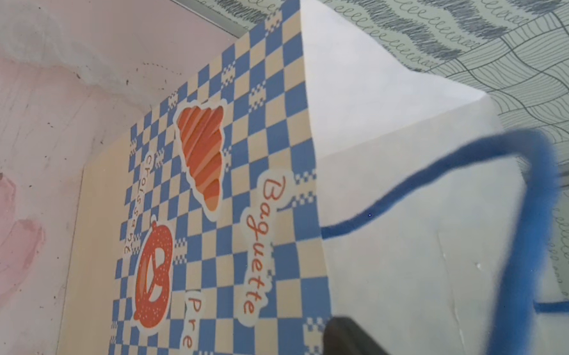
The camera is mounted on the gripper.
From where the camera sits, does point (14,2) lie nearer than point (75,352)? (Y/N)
N
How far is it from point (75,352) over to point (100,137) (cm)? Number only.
18.6
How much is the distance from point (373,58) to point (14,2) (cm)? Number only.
35.2
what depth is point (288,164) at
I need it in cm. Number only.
18.5
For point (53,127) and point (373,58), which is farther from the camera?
point (53,127)
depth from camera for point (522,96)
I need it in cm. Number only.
77.1
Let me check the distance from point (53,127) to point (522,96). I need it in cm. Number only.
68.6
